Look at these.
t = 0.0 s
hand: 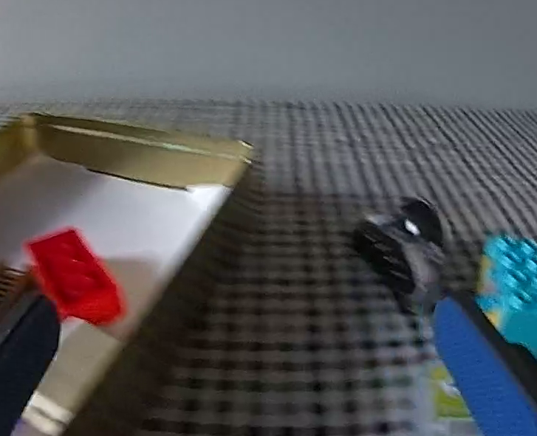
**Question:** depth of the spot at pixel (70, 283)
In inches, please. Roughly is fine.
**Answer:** 8 inches

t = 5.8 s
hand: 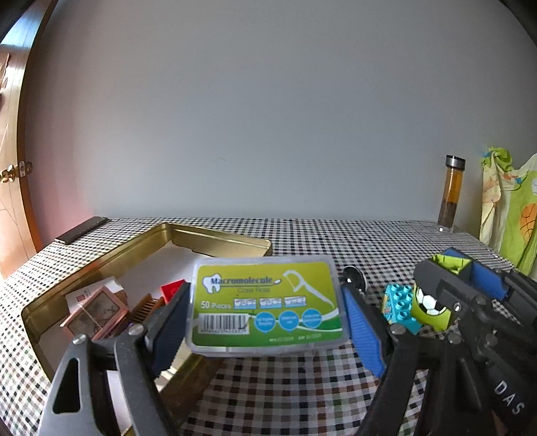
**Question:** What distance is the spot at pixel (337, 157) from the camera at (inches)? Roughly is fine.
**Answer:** 19 inches

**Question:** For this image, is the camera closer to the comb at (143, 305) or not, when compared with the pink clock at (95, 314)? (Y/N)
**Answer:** N

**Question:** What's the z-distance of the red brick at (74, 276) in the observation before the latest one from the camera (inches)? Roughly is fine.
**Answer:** 8 inches

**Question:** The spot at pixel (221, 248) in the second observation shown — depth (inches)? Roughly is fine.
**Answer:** 12 inches

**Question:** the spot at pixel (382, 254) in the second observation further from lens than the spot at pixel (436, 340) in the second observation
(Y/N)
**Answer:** Y

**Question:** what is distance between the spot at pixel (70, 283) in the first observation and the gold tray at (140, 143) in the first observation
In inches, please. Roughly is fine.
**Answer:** 5 inches

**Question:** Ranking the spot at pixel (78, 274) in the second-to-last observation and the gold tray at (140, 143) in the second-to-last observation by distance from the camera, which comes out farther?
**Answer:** the gold tray at (140, 143) in the second-to-last observation

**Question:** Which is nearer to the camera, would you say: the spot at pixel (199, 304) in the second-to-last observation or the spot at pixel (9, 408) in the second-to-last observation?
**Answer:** the spot at pixel (9, 408) in the second-to-last observation

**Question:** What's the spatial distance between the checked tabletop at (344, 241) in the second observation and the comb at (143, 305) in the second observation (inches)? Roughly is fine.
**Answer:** 14 inches

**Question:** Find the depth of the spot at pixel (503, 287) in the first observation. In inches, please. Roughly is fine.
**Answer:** 8 inches

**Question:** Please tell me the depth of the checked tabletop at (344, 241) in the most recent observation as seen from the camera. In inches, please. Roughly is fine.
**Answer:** 16 inches

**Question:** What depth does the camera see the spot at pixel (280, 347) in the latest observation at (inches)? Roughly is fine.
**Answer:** 3 inches

